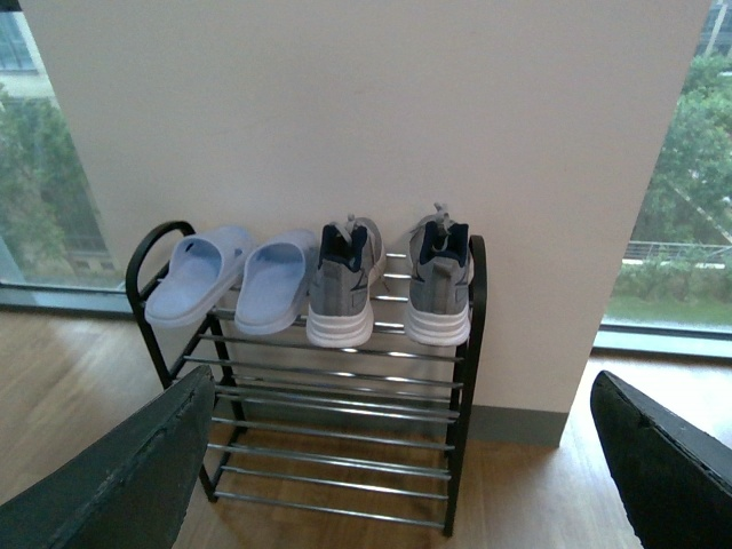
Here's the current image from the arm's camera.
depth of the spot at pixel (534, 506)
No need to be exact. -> The camera is 85 cm from the spot at pixel (534, 506).
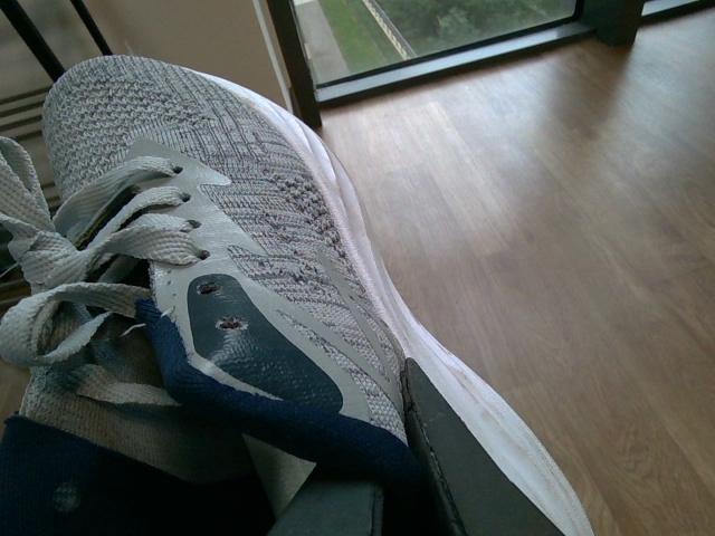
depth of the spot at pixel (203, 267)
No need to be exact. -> The camera is 9 cm from the spot at pixel (203, 267).
